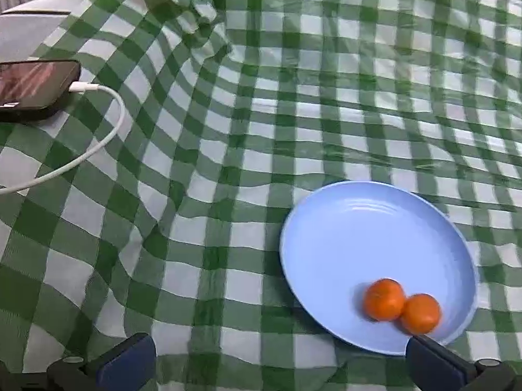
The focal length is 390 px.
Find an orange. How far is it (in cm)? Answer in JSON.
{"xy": [385, 296], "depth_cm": 32.4}
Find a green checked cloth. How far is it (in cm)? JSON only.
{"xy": [465, 54], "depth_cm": 54.5}
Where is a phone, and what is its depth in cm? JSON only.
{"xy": [2, 91], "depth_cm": 22.4}
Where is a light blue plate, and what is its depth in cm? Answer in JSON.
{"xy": [353, 233], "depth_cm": 39.4}
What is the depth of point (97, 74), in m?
0.300
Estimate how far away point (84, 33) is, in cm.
31.5
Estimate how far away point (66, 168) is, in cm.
20.7
